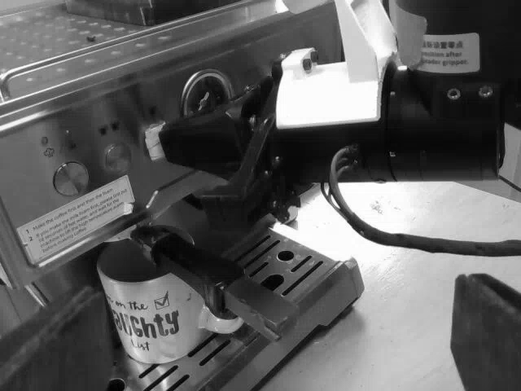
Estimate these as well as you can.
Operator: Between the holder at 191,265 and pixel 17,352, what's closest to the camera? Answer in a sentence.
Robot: Of the holder at 191,265 and pixel 17,352, nearest the camera position is pixel 17,352.
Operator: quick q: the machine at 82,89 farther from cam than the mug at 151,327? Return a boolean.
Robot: False
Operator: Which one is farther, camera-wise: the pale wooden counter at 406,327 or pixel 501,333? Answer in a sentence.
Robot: Of the pale wooden counter at 406,327 and pixel 501,333, the more remote from the camera is the pale wooden counter at 406,327.
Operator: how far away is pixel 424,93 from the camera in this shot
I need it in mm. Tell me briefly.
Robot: The z-distance from the camera to pixel 424,93 is 234 millimetres.
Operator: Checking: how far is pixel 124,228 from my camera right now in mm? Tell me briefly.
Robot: Pixel 124,228 sits 314 millimetres from the camera.
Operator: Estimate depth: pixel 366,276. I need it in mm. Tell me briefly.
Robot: The camera sees pixel 366,276 at a depth of 594 millimetres.
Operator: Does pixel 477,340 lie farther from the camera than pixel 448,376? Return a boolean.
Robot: False
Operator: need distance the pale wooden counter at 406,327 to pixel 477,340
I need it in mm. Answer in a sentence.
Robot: The vector from the pale wooden counter at 406,327 to pixel 477,340 has a length of 440 millimetres.
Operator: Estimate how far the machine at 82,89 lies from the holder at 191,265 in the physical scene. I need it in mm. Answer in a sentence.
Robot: The straight-line distance between the holder at 191,265 and the machine at 82,89 is 127 millimetres.
